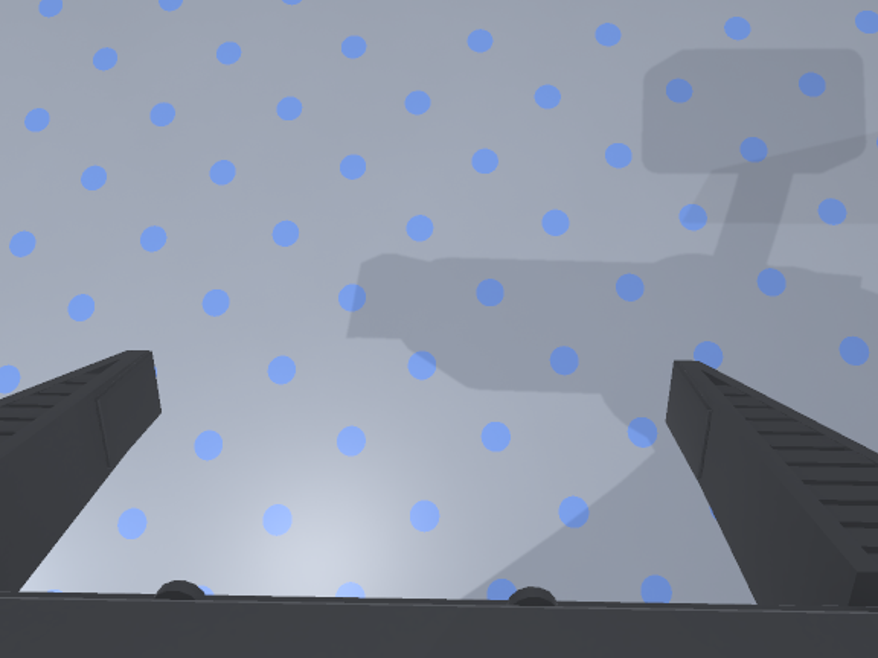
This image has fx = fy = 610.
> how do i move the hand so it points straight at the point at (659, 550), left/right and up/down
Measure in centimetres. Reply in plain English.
Shift 7.6 centimeters right and 9.7 centimeters down.
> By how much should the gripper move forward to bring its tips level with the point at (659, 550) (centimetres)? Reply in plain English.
5.9 centimeters or so.
